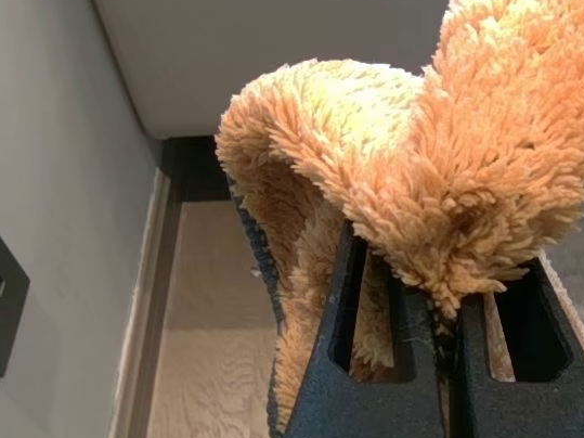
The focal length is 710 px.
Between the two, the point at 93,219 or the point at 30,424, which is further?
the point at 93,219

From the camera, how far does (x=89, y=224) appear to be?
2.360 ft

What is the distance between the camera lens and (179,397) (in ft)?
2.748

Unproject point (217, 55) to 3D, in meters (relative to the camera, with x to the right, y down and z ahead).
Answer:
(-0.081, -0.180, 0.789)

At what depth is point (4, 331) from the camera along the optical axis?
0.534 m

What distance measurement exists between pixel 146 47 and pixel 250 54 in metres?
0.112

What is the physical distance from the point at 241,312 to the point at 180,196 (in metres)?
0.207

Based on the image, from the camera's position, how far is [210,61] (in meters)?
0.795

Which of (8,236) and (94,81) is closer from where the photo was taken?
(8,236)

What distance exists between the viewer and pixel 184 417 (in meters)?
0.822

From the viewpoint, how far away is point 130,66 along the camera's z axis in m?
0.803

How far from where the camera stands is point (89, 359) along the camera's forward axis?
27.73 inches

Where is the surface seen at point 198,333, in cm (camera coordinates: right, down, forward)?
(-11.3, 14.2, 89.0)

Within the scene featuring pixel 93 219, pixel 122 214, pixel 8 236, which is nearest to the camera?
pixel 8 236

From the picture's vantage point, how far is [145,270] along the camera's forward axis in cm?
87.3

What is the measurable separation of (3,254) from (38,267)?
0.223 ft

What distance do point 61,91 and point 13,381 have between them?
0.853 feet

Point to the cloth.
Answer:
(493, 115)
